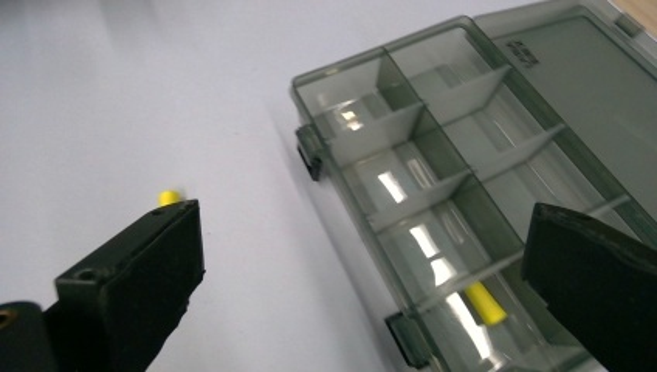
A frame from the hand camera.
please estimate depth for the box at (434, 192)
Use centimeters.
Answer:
18.4 cm
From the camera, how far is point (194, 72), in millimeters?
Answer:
264 mm
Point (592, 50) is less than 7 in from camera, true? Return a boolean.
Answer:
false
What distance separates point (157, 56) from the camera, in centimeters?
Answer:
27.2 cm
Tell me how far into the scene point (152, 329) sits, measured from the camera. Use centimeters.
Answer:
6.7 cm
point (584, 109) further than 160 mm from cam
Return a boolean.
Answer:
true
